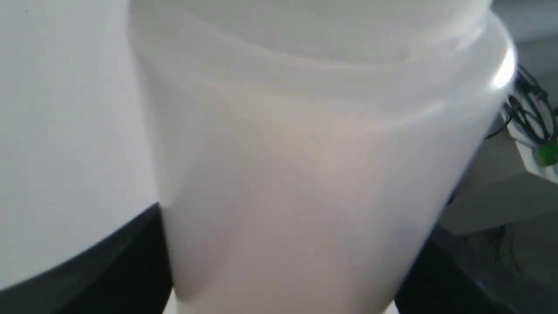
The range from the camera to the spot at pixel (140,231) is 9 centimeters.
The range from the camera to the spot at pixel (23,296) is 6 centimeters.
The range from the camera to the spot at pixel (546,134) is 178 centimeters.
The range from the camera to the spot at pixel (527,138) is 170 centimeters.
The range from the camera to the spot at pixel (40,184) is 25 centimeters.
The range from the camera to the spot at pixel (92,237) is 26 centimeters.
